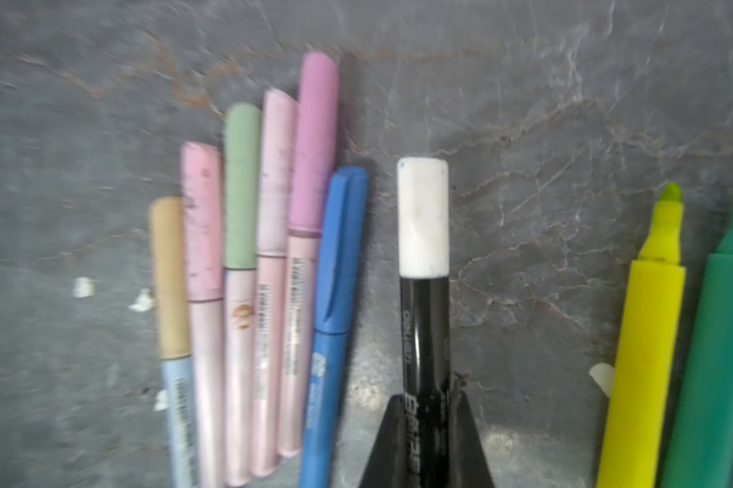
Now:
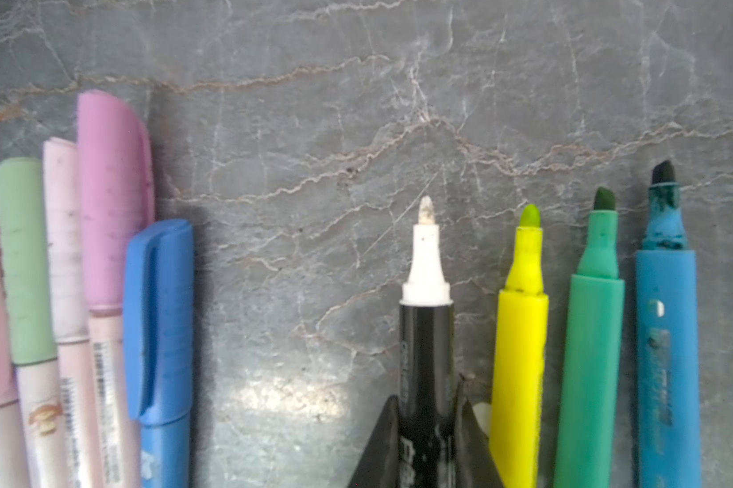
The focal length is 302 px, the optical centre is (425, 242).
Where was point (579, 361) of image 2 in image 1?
[715, 333]
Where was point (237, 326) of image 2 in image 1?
[390, 264]
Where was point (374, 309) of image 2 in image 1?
[512, 265]
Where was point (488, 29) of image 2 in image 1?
[648, 19]
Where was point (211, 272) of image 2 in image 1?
[374, 215]
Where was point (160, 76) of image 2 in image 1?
[349, 46]
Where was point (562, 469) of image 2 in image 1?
[685, 432]
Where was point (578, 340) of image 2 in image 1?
[716, 314]
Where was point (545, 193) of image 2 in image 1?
[688, 176]
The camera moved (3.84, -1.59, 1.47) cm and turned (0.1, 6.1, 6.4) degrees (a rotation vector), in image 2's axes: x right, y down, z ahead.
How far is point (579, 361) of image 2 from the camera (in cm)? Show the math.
Match in image 1: (715, 333)
Lens distortion: small
Without the rotation = (715, 333) rotated by (-0.1, -6.1, -6.4) degrees = (666, 297)
Parallax in x = 666 - 579 = 87 px
Pixels from centre = 666 - 425 = 241 px
Depth = (focal length * move right - pixels from centre * move ahead) / parallax = (302 * 3.84 - 241 * 1.47) / 87 = (1159.68 - 354.27) / 87 = 805.41 / 87 = 9.3 cm
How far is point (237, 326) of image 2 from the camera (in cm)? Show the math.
Match in image 1: (390, 264)
Lens distortion: small
Without the rotation = (390, 264) rotated by (-0.1, -6.1, -6.4) degrees = (360, 271)
Parallax in x = 360 - 237 = 123 px
Pixels from centre = 360 - 425 = -65 px
Depth = (focal length * move right - pixels from centre * move ahead) / parallax = (302 * 3.84 - (-65) * 1.47) / 123 = (1159.68 - (-95.55)) / 123 = 1255.23 / 123 = 10.2 cm
